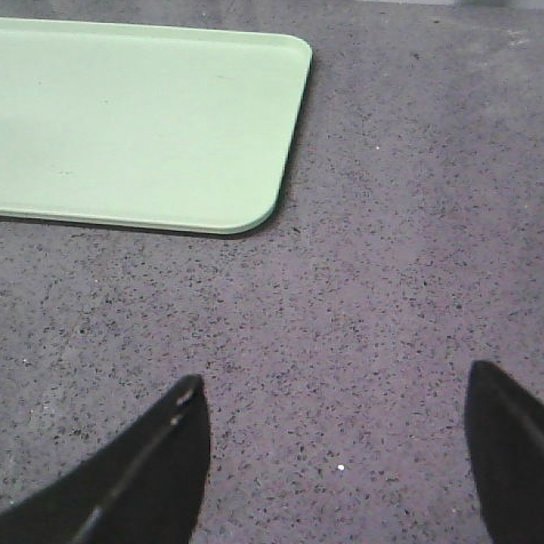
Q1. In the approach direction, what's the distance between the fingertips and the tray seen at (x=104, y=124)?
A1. 38.5 cm

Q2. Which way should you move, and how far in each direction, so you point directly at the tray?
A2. 19.6 cm to the left / 0.8 cm up

